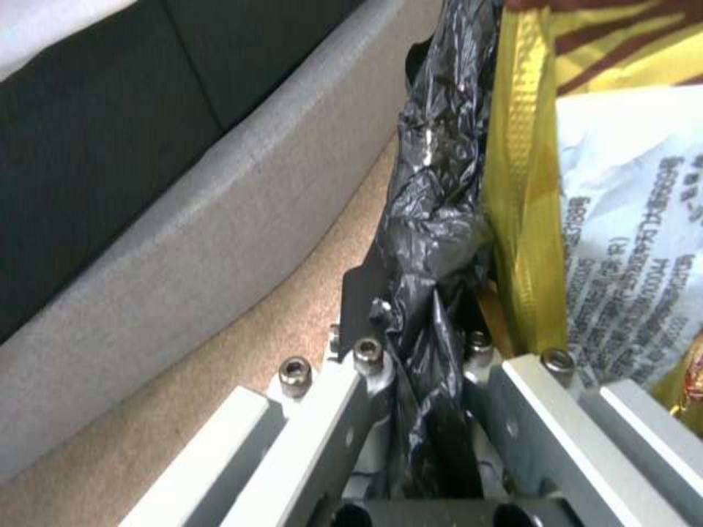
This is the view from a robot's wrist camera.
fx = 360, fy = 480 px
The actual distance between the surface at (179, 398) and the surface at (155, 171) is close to 222 mm.
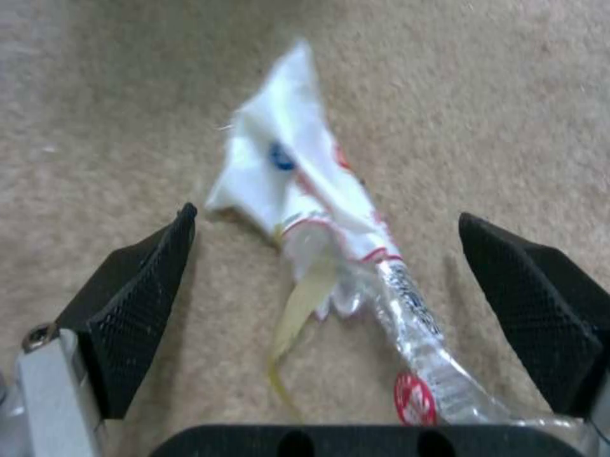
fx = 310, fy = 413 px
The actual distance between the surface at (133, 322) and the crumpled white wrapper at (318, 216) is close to 61 mm.
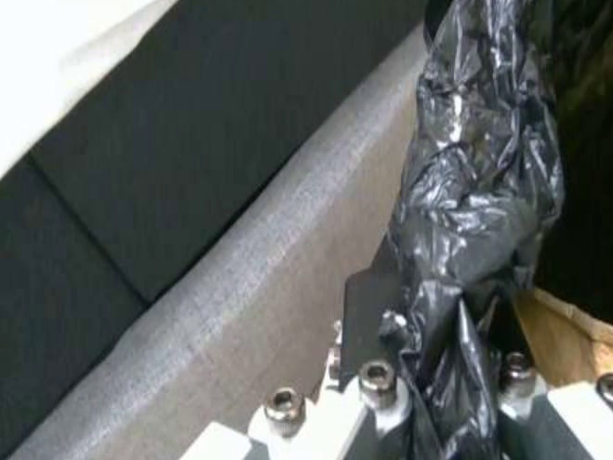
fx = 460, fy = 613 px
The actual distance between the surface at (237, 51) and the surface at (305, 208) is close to 103 mm.
